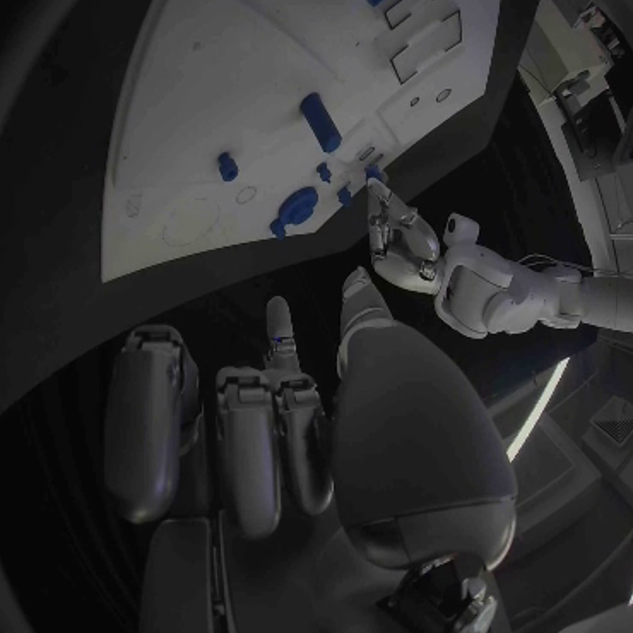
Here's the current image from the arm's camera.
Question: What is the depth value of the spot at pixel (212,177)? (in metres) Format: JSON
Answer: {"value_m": 0.165}

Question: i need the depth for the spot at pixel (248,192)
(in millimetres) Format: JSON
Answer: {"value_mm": 236}

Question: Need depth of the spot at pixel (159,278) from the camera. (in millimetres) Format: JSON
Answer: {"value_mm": 261}

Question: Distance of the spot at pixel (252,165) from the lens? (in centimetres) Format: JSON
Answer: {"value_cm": 18.7}

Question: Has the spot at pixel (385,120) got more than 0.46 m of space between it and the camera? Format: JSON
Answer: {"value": false}

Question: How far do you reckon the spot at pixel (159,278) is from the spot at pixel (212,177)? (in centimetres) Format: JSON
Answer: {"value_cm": 16.0}

